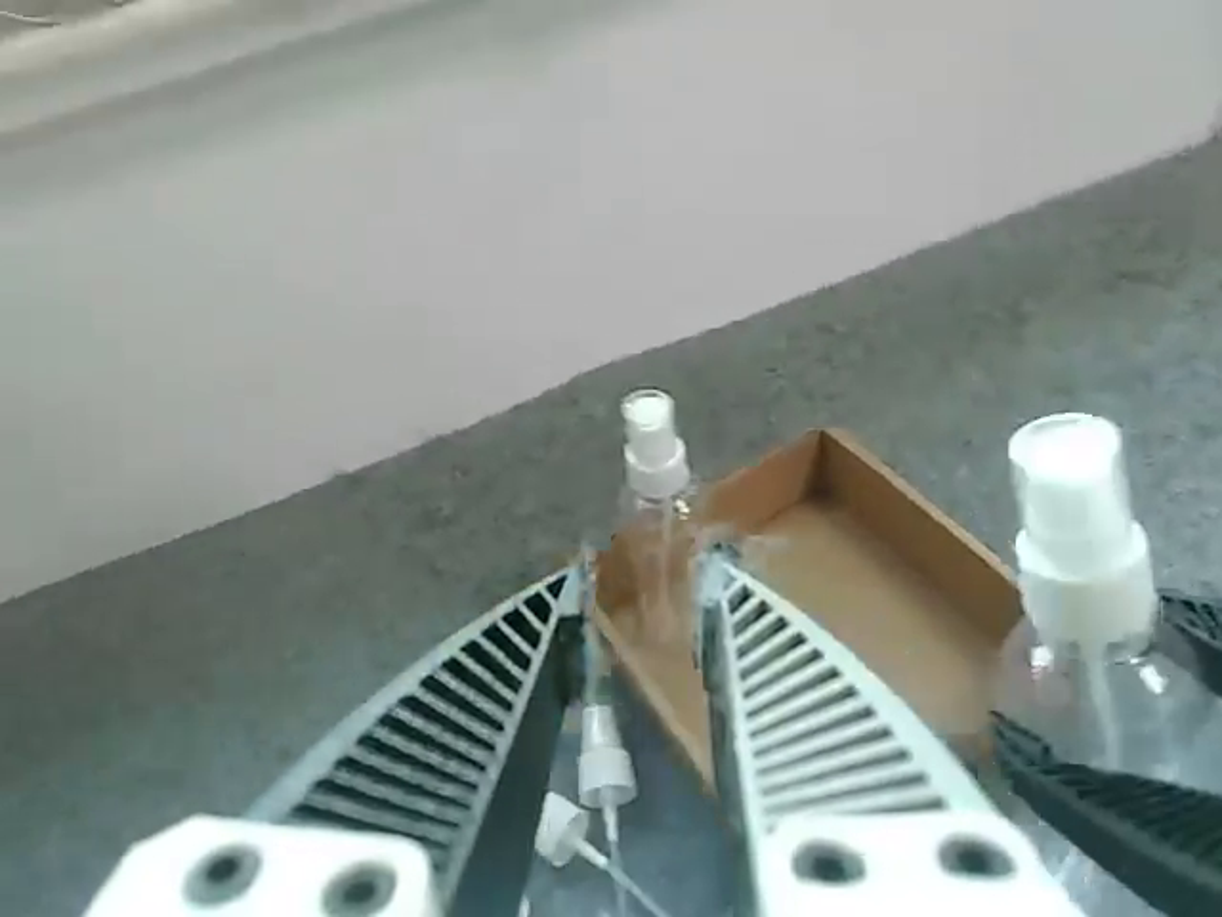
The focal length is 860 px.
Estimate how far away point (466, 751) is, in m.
0.10
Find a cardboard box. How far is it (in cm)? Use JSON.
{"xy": [860, 553], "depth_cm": 42.0}
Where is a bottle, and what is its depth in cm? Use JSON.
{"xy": [659, 511], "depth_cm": 34.1}
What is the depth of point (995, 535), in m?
0.41
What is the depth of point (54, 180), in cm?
38.8
